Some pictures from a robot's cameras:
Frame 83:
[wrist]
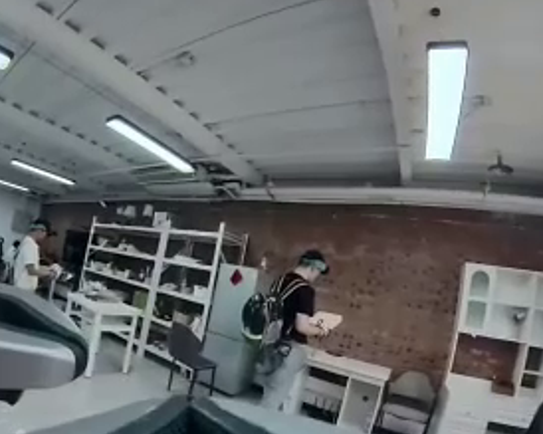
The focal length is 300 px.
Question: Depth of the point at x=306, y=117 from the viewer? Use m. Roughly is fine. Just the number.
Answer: 2.8

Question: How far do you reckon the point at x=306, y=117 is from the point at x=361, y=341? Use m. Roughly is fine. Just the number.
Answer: 2.5

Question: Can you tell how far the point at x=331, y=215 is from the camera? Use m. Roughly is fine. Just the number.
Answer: 3.9

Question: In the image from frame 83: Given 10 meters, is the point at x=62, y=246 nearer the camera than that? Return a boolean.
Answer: True

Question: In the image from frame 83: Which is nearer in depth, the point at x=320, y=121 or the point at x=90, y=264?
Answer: point at x=320, y=121

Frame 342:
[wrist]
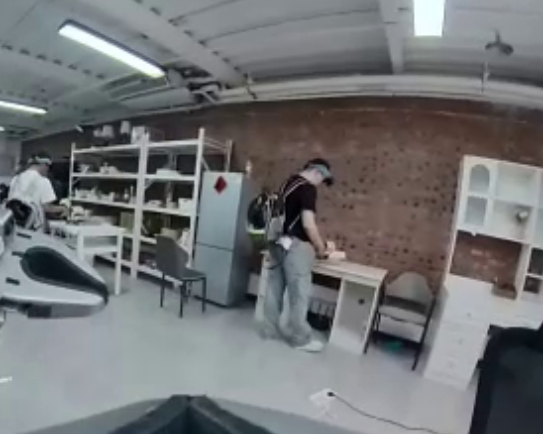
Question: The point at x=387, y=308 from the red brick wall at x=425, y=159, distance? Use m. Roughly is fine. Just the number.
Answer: 1.5

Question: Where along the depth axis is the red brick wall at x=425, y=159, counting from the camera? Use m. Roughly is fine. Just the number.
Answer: 3.1

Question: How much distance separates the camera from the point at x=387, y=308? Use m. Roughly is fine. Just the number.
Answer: 2.8

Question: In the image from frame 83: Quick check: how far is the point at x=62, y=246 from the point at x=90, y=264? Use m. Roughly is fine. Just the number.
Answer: 0.8

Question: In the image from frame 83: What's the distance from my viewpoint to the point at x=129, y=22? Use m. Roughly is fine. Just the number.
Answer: 1.7

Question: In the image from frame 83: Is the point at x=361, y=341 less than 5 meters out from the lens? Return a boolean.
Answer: True

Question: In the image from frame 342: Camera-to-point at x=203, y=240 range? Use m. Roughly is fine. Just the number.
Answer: 3.4

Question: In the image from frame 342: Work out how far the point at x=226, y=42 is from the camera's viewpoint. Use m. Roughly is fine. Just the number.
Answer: 3.0

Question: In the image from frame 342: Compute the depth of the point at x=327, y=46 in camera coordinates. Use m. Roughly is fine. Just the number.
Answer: 3.0

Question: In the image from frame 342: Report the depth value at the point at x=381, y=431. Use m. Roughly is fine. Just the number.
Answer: 1.6

